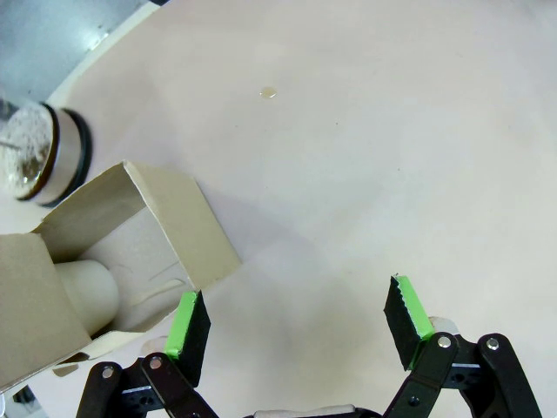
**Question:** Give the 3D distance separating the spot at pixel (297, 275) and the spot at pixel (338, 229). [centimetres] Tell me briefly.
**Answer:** Approximately 4.8 cm.

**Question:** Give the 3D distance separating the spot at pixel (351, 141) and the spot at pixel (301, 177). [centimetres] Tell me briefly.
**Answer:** Approximately 4.8 cm.

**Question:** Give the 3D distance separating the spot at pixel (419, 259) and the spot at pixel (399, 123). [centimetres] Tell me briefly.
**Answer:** Approximately 10.8 cm.

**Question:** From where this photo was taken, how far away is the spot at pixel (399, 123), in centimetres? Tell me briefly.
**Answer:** 23.1 cm, roughly.

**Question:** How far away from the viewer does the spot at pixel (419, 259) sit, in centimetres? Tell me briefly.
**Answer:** Roughly 22.4 cm.

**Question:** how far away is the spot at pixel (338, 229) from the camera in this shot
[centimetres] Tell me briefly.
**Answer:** Depth: 23.5 cm.

